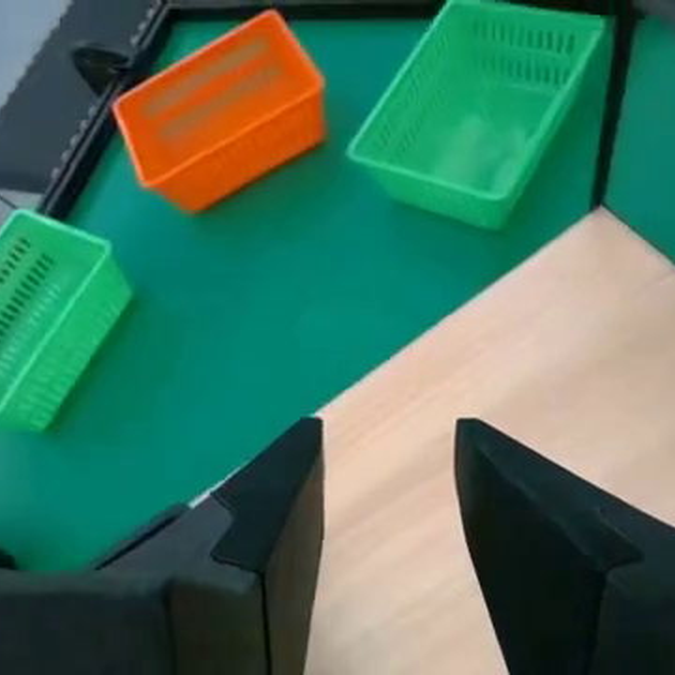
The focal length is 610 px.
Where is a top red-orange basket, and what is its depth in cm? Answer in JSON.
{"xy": [224, 115], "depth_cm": 51.6}
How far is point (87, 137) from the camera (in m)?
0.553
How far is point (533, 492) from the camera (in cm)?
7.4
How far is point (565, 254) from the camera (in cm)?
34.3
